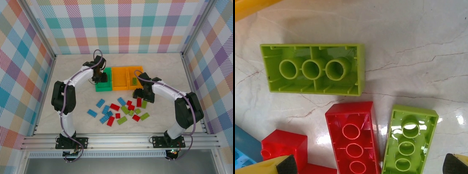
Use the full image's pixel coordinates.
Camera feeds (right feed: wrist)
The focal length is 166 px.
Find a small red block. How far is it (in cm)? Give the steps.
Pixel: (285, 145)
Opposite edges: (261, 145), (307, 155)
Apparent span = sqrt((307 - 261)**2 + (155 - 145)**2) = 47 px
Physical span ~ 3.9 cm
Distance from the camera = focal length * physical span / apparent span = 166 * 3.9 / 47 = 13.8 cm
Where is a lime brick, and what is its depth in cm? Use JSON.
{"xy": [409, 145], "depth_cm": 13.0}
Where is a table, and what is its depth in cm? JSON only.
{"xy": [453, 63], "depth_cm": 11.2}
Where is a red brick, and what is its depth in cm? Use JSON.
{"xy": [354, 143], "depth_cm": 12.0}
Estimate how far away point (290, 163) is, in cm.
8.8
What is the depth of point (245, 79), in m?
0.14
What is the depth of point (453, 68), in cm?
11.3
